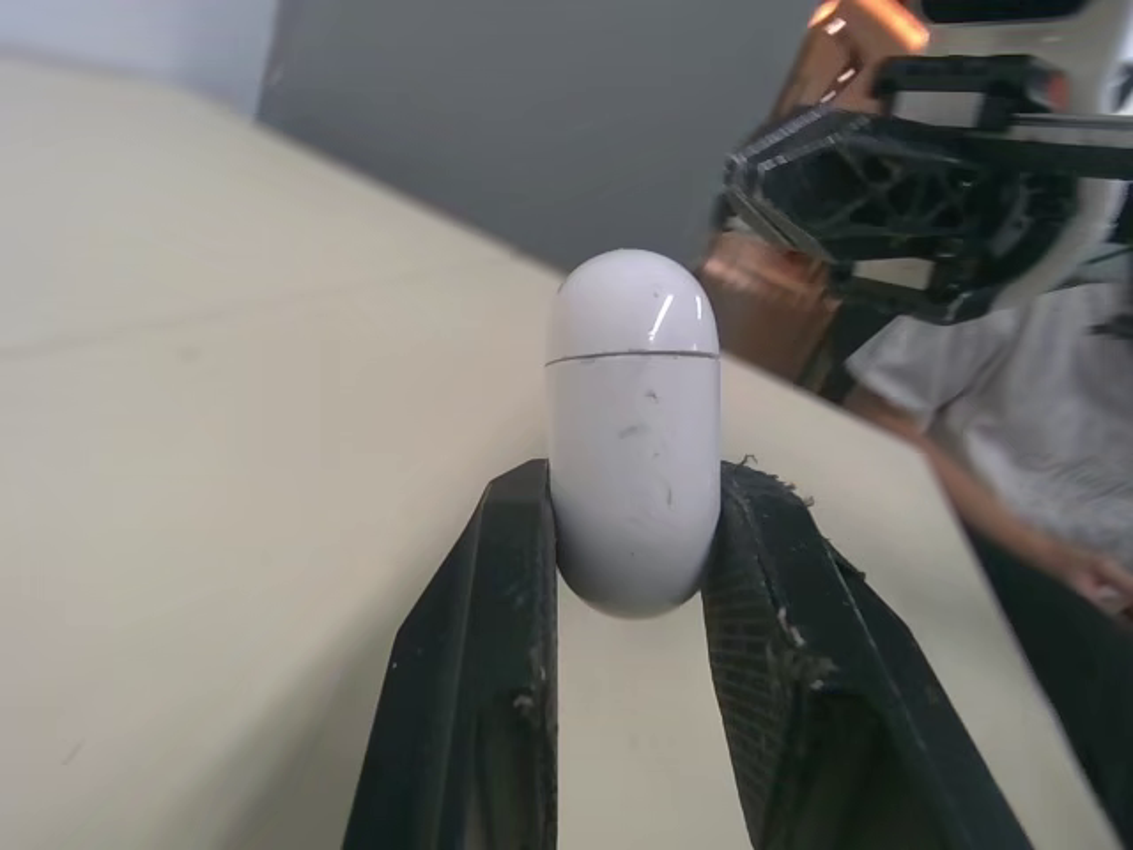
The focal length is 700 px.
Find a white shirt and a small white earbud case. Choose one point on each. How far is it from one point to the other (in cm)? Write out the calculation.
White shirt: pixel (1047, 399), depth ~ 93.3 cm
Small white earbud case: pixel (634, 425), depth ~ 7.6 cm
Difference across the image ~ 63.7 cm
Depth difference = 93.3 - 7.6 = 85.7 cm
Distance = sqrt(difference across the image**2 + depth difference**2) = sqrt(63.7**2 + 85.7**2) = 106.8 cm
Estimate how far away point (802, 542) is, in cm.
7.1
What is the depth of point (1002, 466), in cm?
95.2
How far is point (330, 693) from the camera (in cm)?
15.4
